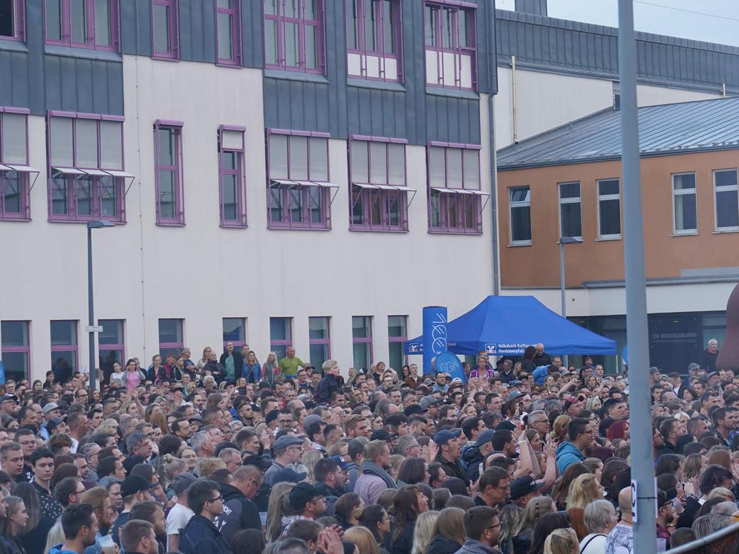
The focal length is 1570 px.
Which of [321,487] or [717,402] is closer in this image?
[321,487]

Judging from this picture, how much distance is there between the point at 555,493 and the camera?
1200cm

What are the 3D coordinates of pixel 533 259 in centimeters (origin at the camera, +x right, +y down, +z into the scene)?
(505, -53, 4842)

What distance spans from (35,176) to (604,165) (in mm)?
18847

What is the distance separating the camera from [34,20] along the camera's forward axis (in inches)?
1371

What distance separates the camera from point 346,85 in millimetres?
41051

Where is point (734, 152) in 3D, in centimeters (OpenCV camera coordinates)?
(1044, -355, 4517)

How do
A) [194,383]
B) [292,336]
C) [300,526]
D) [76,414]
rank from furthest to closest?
[292,336] > [194,383] > [76,414] > [300,526]

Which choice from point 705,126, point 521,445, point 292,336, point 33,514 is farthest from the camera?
point 705,126

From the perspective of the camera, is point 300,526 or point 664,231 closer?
point 300,526

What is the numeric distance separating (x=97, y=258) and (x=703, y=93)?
33.4 metres

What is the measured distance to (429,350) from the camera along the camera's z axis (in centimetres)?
3933

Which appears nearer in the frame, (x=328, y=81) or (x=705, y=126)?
(x=328, y=81)

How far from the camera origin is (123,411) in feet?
69.3

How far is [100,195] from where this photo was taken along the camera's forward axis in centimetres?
3589

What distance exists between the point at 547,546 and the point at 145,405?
50.1ft

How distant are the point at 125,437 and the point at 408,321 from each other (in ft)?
88.8

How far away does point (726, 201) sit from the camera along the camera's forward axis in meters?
45.3

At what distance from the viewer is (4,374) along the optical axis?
33.6 meters

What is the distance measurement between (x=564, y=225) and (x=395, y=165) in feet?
25.1

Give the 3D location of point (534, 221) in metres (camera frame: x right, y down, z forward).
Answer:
(5.06, -1.69, 48.32)

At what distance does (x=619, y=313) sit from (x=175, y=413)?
2971 cm

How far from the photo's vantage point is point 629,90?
28.3ft
